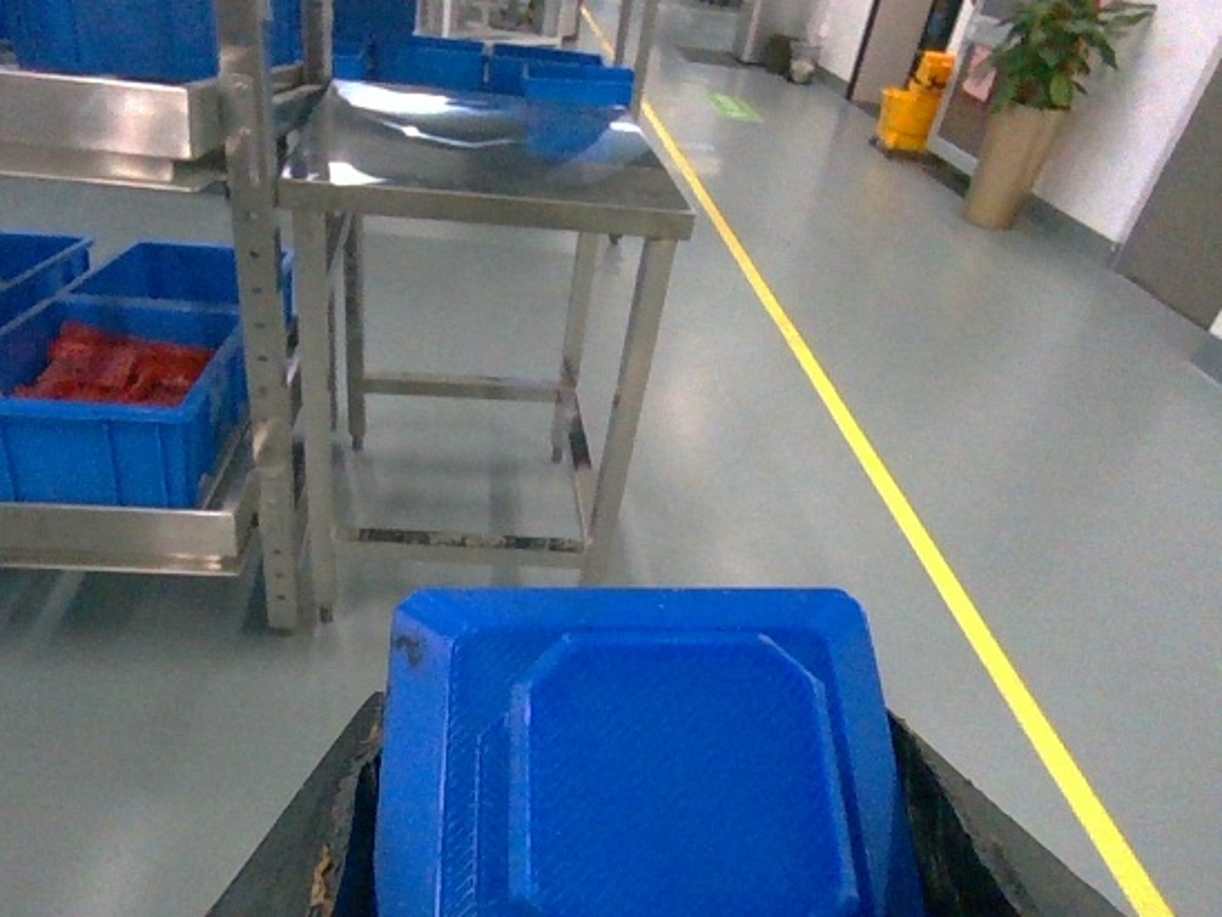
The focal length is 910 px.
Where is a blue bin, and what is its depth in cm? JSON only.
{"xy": [645, 824], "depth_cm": 7.1}
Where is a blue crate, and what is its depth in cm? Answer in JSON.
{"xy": [1, 447], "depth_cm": 117.2}
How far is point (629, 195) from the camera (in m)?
1.229
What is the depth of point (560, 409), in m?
2.067
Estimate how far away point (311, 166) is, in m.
1.188
